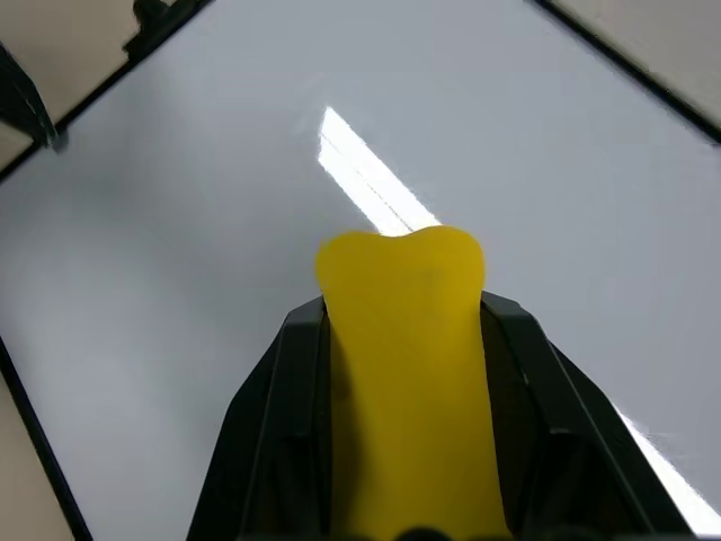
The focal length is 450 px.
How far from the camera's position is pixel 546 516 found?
6.5 cm

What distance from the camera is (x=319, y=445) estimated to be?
2.51 inches

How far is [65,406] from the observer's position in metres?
0.141

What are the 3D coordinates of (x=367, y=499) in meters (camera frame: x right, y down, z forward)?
(0.002, 0.039, 0.075)

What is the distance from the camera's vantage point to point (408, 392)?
3.22 inches

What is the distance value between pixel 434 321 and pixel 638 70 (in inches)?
4.28

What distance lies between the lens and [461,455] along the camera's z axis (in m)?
0.077

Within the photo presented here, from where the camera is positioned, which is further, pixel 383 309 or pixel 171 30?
pixel 171 30

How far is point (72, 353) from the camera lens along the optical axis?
145mm

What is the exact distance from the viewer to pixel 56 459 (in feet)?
0.449

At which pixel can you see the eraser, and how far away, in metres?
(403, 337), 0.086 metres

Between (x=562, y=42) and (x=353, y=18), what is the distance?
0.070 meters

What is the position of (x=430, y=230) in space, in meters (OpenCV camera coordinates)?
(0.016, -0.008, 0.093)

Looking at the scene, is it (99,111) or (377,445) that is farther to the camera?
(99,111)

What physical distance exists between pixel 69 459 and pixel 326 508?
10.9 centimetres

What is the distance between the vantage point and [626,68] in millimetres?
133
